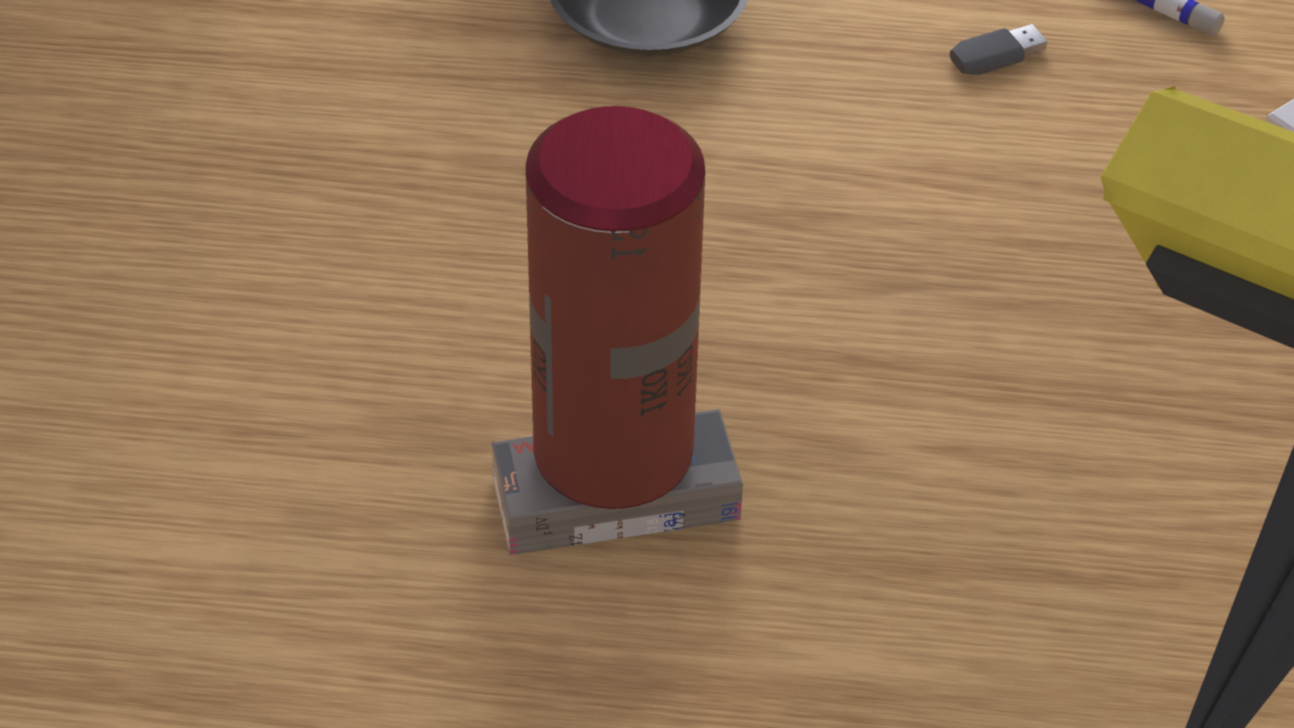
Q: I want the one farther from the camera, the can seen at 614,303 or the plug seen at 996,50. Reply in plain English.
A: Between the can seen at 614,303 and the plug seen at 996,50, the object deeper in the scene is the plug.
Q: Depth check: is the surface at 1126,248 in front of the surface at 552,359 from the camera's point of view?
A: no
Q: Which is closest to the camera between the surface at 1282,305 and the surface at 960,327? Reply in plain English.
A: Of the two, the surface at 1282,305 and the surface at 960,327, the one nearest the camera is the surface at 1282,305.
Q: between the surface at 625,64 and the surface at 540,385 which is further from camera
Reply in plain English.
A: Comparing the surface at 540,385 and the surface at 625,64, the more distant object is the surface at 625,64.
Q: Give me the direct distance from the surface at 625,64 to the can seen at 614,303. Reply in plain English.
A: The segment joining the surface at 625,64 and the can seen at 614,303 has a length of 27.8 cm.
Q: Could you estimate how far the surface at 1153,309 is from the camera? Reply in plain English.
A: Looking through the camera, the surface at 1153,309 is about 91.3 cm away.
